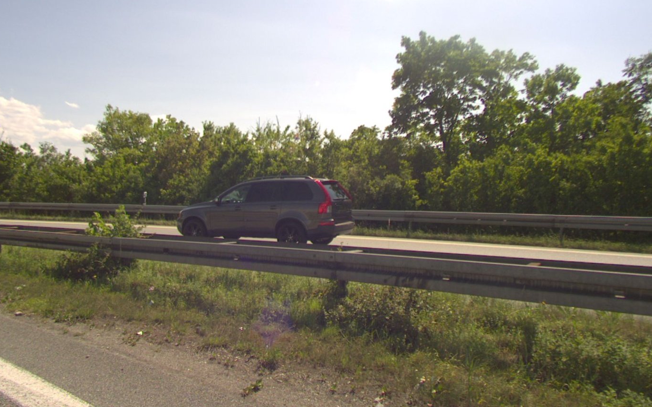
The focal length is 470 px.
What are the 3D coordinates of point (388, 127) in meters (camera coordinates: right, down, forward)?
(2.51, -3.05, 19.94)

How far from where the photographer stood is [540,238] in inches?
580

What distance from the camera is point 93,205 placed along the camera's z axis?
76.9 ft

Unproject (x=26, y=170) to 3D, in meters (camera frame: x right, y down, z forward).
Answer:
(-17.07, -1.81, 25.23)

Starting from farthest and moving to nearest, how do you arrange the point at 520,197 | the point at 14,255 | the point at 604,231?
the point at 520,197
the point at 604,231
the point at 14,255

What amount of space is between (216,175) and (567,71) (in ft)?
46.8

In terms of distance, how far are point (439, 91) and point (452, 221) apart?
957 centimetres

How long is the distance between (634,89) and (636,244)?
9.66 meters

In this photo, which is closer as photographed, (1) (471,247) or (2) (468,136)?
(1) (471,247)

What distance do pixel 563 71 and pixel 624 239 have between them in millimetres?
7307

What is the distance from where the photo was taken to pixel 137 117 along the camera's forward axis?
3053cm

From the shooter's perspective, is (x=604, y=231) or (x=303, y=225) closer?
(x=303, y=225)

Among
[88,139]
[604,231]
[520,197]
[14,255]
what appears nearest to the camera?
[14,255]

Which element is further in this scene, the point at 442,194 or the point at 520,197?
the point at 442,194

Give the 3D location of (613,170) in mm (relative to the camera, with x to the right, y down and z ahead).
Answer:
(7834, -901, 14107)

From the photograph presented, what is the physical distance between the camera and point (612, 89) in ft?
66.0

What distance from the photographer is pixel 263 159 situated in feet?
70.1

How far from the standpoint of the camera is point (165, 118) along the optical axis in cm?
3240

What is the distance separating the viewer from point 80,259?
7243mm

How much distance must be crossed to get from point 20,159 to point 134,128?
6.97 meters

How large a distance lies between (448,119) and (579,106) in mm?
5245

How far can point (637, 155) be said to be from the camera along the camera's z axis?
14.0 m

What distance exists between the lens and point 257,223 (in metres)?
11.2
